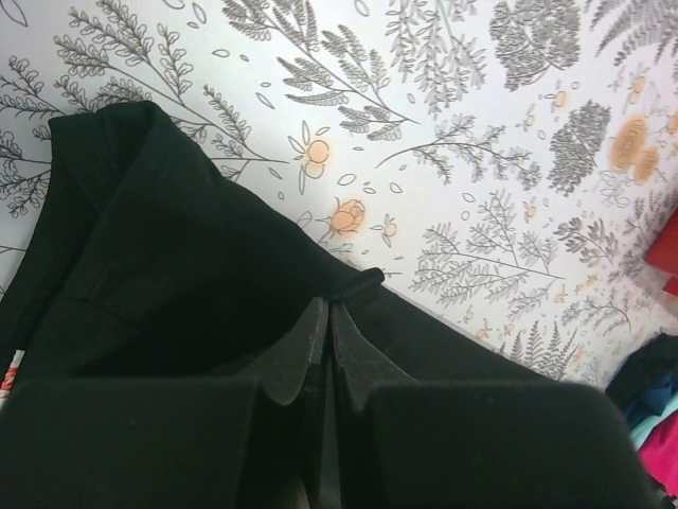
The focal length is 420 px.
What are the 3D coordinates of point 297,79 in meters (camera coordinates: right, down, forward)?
(-0.014, -0.074, 0.171)

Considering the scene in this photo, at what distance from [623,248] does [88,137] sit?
41.1 centimetres

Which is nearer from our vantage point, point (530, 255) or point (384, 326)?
point (384, 326)

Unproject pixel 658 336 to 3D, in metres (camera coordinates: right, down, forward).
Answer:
(0.397, 0.095, 0.496)

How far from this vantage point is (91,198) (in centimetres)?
14.8

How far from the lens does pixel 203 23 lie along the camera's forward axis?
0.15 m

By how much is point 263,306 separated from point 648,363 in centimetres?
49.3

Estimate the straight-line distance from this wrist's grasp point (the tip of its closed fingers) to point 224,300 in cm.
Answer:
6.2

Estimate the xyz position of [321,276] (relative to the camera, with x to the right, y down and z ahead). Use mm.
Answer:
(-5, 9, 208)

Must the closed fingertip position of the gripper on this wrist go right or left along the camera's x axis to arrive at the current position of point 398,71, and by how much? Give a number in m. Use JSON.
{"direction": "right", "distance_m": 0.033}

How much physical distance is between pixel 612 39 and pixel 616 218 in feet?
0.49

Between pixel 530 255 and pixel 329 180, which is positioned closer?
pixel 329 180

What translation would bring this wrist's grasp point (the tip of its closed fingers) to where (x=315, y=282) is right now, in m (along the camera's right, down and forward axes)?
(-0.006, -0.006, 0.057)

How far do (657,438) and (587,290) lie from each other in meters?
0.26

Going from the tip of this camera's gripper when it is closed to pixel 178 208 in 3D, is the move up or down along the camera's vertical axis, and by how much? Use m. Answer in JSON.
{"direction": "up", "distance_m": 0.037}

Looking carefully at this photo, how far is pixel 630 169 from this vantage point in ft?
1.04

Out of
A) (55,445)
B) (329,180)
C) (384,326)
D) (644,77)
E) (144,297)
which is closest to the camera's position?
(55,445)

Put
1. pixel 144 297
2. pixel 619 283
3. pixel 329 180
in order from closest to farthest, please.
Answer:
pixel 144 297 < pixel 329 180 < pixel 619 283

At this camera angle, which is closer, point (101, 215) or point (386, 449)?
point (386, 449)

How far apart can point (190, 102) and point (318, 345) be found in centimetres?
10.9

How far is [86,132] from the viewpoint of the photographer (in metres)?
0.14

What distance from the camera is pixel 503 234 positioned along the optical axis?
276 mm

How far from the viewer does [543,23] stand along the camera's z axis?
0.22 metres

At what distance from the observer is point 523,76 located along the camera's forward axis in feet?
0.75

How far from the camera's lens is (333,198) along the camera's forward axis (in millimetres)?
202

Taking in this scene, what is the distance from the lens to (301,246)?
0.649ft

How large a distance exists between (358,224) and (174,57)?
11.2 cm
